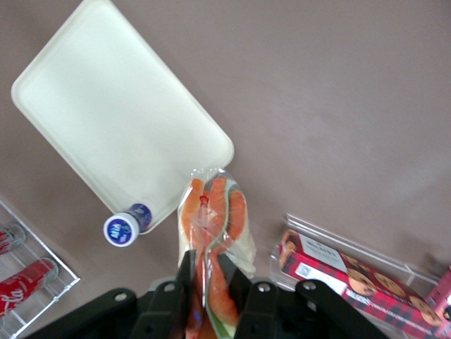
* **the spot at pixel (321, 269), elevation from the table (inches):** 4
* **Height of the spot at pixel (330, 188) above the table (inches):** 0
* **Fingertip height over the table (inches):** 14
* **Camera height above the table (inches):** 19
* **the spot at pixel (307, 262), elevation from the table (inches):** 4
